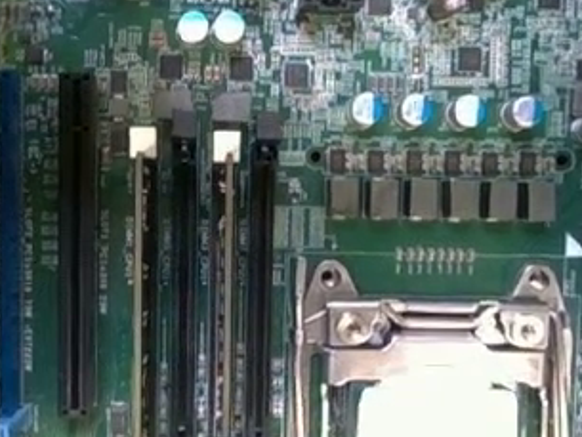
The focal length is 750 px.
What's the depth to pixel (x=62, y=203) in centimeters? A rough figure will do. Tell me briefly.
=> Looking through the camera, pixel (x=62, y=203) is about 19 cm away.
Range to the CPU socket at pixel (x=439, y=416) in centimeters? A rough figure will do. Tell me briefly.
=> The CPU socket at pixel (x=439, y=416) has a depth from the camera of 20 cm.
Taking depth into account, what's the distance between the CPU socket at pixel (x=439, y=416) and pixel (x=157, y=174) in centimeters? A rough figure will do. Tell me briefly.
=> The distance of the CPU socket at pixel (x=439, y=416) from pixel (x=157, y=174) is about 10 cm.
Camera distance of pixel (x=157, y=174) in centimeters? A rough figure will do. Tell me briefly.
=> The camera sees pixel (x=157, y=174) at a depth of 19 cm.
